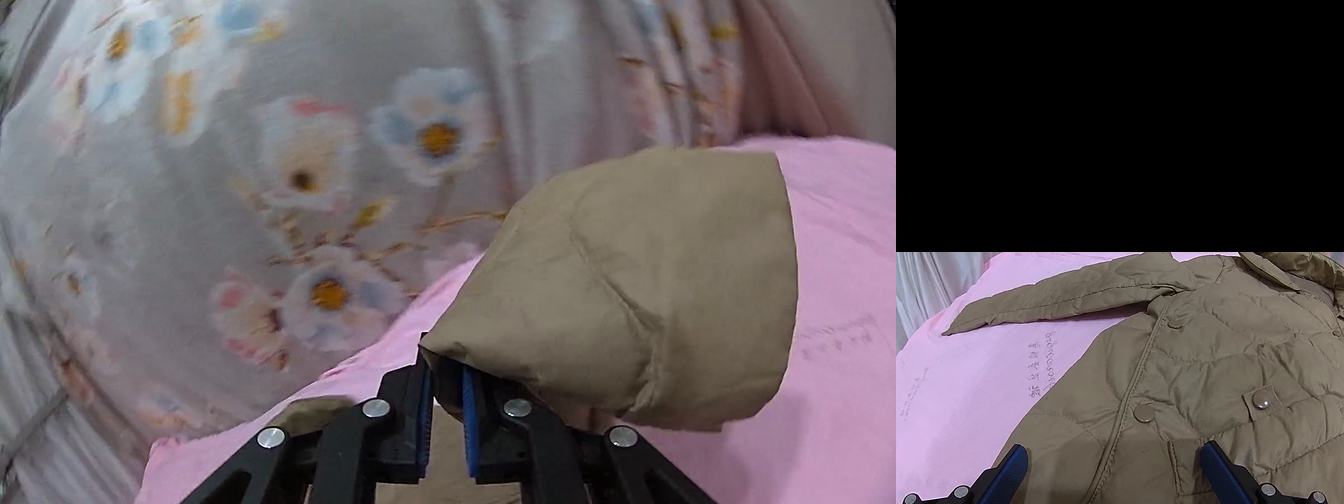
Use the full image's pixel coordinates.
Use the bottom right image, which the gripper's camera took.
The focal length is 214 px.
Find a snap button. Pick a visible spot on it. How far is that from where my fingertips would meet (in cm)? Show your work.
Where the fingertips would meet: pixel (1114, 442), depth ~ 13.1 cm
Snap button: pixel (1144, 414), depth ~ 12.1 cm
Ahead = object depth - fingertip depth = 12.1 - 13.1 = -1.0 cm
Right of the fingertips ~ 1.7 cm
Down from the fingertips ~ -1.9 cm
Distance = sqrt(ahead**2 + right**2 + down**2) = sqrt((-1.0)**2 + 1.7**2 + (-1.9)**2) = 2.7 cm
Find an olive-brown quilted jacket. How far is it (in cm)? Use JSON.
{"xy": [1216, 369], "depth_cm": 13.2}
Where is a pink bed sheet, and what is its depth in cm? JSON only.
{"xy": [952, 389], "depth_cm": 19.3}
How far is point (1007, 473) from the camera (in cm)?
8.4
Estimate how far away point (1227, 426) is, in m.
0.104
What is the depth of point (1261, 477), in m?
0.079
